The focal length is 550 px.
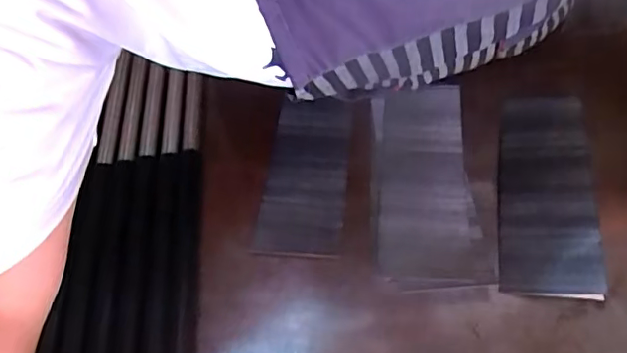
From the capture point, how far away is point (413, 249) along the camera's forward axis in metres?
0.480

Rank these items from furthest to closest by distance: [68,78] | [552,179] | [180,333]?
1. [552,179]
2. [180,333]
3. [68,78]

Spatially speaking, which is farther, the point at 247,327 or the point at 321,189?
the point at 321,189

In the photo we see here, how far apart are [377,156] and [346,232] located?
8.7 centimetres

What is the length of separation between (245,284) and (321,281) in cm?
6.6

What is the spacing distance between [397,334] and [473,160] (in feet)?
0.596

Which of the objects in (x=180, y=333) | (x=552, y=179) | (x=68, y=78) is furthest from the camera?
(x=552, y=179)

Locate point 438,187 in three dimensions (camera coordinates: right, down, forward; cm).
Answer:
(11.5, 1.1, 51.1)

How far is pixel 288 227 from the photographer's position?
506 mm

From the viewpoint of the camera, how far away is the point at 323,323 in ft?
1.491

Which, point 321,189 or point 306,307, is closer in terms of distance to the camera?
point 306,307

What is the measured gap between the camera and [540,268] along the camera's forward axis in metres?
0.455

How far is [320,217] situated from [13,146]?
29.0 centimetres

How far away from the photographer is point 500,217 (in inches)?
19.51

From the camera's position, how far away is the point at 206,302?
0.469 metres

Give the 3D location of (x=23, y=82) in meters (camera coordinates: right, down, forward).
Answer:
(-0.135, -0.044, 0.258)

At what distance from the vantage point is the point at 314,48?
31.7cm

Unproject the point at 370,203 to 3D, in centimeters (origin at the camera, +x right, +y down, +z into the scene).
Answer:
(5.3, 2.5, 51.3)

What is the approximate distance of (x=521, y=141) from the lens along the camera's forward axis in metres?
0.538

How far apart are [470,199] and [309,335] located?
0.187m

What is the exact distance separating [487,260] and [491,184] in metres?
0.079

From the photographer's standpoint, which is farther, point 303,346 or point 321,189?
point 321,189

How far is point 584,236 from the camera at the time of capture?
17.80 inches
